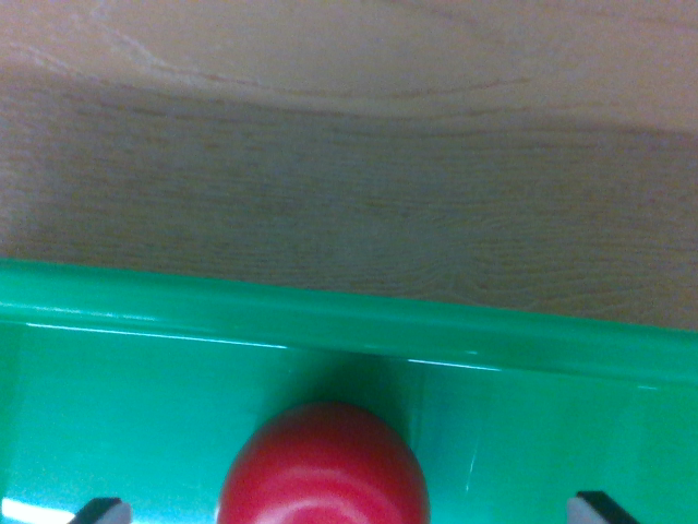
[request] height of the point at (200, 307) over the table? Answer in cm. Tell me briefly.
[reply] It's 12.9 centimeters up.
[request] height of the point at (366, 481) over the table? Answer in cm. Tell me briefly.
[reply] Its height is 6.8 centimeters.
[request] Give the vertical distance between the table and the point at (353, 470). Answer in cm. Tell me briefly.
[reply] Its height is 6.8 centimeters.
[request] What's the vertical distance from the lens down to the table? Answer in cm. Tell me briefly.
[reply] It's 28.7 centimeters up.
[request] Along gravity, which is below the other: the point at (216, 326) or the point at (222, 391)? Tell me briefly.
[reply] The point at (222, 391) is lower.
